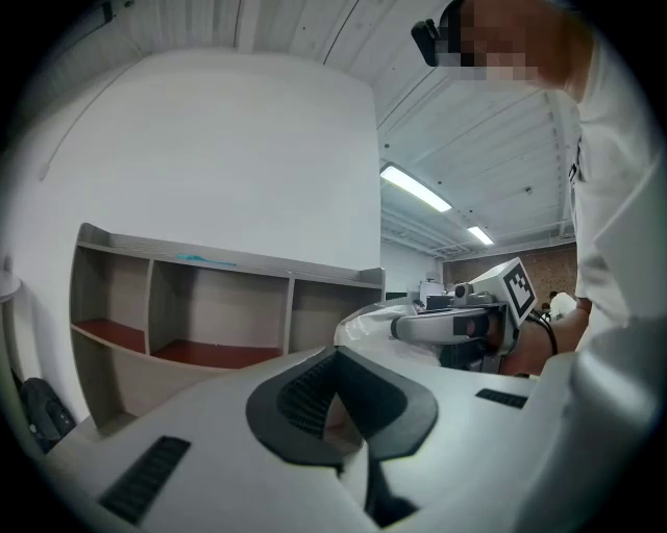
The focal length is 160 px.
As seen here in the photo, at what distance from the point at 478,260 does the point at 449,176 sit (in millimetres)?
3263

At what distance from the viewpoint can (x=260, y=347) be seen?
1.317 feet

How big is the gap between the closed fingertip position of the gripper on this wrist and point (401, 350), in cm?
8.7

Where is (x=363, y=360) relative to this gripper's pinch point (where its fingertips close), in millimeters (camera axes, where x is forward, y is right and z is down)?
(-23, 11, 5)

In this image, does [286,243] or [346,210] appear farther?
[346,210]

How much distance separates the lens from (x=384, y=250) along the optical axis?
12.584ft

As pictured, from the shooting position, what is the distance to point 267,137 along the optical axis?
0.472 meters

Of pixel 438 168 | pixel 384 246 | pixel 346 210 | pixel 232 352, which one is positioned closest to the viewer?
pixel 232 352

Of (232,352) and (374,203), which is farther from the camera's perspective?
(374,203)

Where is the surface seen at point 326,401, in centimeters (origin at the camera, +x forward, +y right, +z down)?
(8.7, -0.4, 9.1)

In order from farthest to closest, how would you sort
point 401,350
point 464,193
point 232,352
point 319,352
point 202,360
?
point 464,193, point 232,352, point 202,360, point 401,350, point 319,352

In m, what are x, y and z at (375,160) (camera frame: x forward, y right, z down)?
(0.678, 0.211, -0.522)

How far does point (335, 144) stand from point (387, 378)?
31.09 inches

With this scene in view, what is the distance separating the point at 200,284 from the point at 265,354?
0.848ft

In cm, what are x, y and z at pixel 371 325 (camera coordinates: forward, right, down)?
(16.9, 4.4, 6.7)

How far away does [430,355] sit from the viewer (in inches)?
5.59

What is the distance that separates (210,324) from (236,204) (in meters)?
0.356

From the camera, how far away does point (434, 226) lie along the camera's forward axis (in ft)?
10.586

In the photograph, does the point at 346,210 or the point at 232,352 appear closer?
the point at 232,352

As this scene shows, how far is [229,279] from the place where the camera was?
0.393 m

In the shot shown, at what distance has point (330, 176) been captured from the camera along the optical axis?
1.837ft

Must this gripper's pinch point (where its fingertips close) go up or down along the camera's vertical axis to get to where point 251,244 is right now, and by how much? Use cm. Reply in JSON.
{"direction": "up", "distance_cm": 11.8}

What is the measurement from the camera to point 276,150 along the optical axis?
0.483m

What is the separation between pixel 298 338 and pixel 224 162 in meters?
0.622

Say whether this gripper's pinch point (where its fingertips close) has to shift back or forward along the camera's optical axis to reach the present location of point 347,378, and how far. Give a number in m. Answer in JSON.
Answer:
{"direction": "back", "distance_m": 0.021}

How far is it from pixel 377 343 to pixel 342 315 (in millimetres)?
367

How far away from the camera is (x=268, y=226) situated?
45.3cm
